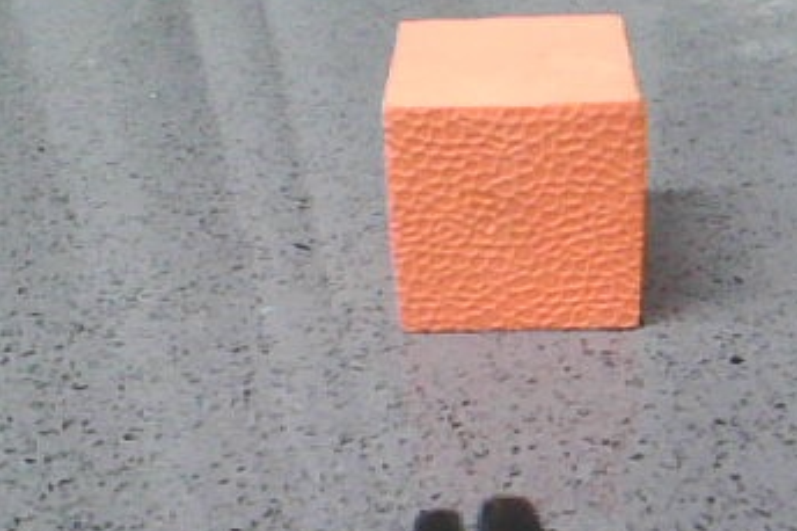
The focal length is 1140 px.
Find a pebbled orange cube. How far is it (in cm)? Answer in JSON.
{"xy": [515, 202], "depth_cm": 26.2}
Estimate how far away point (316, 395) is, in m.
0.261
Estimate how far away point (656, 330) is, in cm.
27.9
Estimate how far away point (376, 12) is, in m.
0.512
